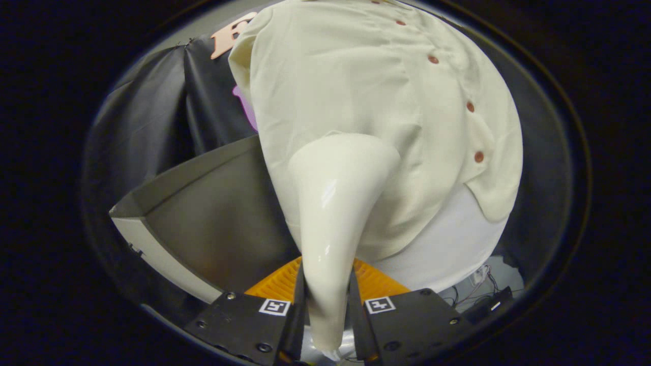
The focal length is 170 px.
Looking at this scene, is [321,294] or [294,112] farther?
[294,112]

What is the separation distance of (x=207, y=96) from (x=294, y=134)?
2.150 ft

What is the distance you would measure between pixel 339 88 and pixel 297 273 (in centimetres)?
18.6

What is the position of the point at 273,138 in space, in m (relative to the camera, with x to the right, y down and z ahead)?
(-0.055, -0.059, 0.154)

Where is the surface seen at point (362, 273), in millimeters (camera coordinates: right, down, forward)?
(25, 71, 107)

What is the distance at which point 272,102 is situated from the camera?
141mm

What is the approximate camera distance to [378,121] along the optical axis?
0.470 ft

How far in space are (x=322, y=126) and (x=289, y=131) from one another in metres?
0.033

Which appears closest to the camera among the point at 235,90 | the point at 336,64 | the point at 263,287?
the point at 263,287

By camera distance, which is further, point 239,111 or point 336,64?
point 239,111

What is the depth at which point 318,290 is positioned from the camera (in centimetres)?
9.5

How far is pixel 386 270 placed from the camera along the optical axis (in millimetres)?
187

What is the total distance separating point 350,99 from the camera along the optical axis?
5.32 inches

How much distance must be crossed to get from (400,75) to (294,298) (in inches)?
9.11

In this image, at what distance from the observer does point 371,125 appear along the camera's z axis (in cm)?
14.5

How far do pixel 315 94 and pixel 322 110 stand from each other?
0.021m

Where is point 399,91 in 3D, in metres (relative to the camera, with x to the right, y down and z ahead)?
(0.072, -0.115, 0.130)

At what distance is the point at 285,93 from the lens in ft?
0.448

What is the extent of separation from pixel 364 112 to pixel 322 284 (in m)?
0.169

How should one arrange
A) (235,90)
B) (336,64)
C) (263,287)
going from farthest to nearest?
(235,90)
(336,64)
(263,287)

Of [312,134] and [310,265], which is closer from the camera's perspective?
[310,265]

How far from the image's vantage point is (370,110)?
140 mm

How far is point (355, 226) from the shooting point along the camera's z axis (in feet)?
0.370
